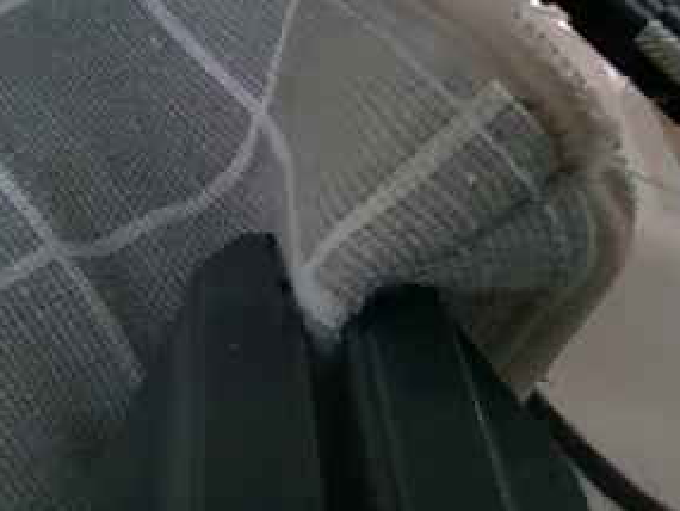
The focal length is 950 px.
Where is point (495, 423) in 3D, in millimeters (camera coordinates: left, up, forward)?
(-11, -12, 69)

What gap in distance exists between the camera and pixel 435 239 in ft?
0.253

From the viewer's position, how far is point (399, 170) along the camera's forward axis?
79mm

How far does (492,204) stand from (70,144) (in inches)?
2.11

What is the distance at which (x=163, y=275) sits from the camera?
101 millimetres

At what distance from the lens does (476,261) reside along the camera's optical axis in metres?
0.079

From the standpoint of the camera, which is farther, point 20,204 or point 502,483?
point 20,204

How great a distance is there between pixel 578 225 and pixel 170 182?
46 mm

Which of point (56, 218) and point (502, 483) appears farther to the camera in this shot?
point (56, 218)

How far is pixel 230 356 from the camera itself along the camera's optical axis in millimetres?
70

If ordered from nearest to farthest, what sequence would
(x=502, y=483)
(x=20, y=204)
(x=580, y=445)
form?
(x=502, y=483), (x=20, y=204), (x=580, y=445)

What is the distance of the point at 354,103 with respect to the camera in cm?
8.6

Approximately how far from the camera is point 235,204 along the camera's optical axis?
101mm

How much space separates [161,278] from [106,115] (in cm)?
2.3

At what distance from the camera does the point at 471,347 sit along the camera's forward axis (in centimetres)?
7.4

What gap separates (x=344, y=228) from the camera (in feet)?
0.255

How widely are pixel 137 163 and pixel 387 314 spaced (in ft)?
0.148

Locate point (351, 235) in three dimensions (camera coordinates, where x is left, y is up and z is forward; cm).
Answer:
(-0.1, 0.2, 7.7)

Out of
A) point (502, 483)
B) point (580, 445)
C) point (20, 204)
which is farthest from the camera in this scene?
point (580, 445)

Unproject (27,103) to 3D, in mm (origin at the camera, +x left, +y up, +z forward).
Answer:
(38, 18, 110)
